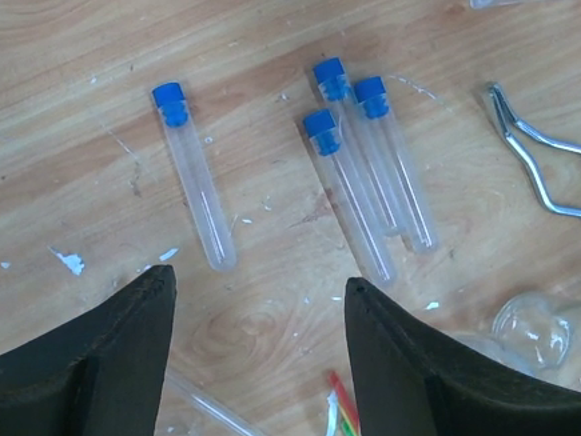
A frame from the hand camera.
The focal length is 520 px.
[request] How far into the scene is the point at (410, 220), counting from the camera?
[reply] Approximately 9.7 inches
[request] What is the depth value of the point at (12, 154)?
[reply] Approximately 8.6 inches
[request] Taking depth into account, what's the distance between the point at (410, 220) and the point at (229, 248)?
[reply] Approximately 3.3 inches
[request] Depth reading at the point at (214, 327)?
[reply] Approximately 9.2 inches
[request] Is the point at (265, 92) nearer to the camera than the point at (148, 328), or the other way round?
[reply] The point at (148, 328)
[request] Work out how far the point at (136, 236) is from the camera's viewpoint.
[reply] Approximately 9.0 inches
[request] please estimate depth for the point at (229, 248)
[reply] Approximately 9.2 inches
